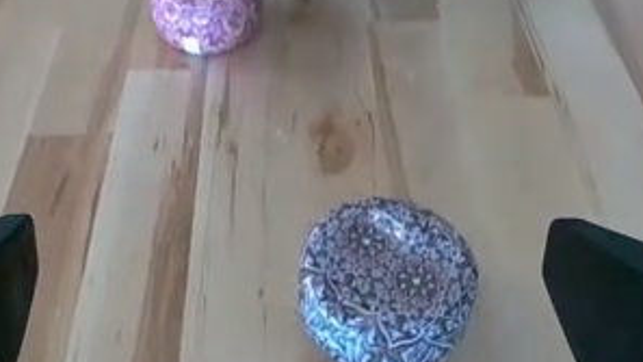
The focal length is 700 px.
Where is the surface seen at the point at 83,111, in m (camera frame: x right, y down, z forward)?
(-0.124, -0.036, 0.351)

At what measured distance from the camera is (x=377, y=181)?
33.2 centimetres

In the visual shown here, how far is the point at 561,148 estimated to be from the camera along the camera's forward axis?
35.2cm

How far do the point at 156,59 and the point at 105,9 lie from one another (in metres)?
0.061

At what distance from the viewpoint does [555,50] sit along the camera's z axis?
0.402 meters

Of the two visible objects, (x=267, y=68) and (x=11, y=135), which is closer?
(x=11, y=135)

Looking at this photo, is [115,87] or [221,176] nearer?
[221,176]

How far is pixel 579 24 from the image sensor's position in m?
0.418

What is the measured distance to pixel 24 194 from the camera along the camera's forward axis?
1.029 ft

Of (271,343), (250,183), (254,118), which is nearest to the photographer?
(271,343)

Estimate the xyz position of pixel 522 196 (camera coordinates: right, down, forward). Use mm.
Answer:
(89, 6, 331)

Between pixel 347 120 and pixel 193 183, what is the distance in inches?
3.36

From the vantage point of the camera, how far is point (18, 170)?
323mm

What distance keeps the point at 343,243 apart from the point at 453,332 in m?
0.048

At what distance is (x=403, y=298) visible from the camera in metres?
0.246

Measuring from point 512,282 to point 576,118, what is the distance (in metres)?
0.110

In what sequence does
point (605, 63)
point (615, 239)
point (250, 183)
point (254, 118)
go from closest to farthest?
point (615, 239) → point (250, 183) → point (254, 118) → point (605, 63)

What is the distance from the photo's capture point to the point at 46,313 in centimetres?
27.6

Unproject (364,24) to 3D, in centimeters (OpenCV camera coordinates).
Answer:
(2.4, -9.1, 41.0)

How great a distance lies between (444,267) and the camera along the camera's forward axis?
0.256 meters

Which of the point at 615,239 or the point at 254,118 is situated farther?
the point at 254,118

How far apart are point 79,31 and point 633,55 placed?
0.311 meters

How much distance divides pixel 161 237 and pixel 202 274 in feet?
0.089
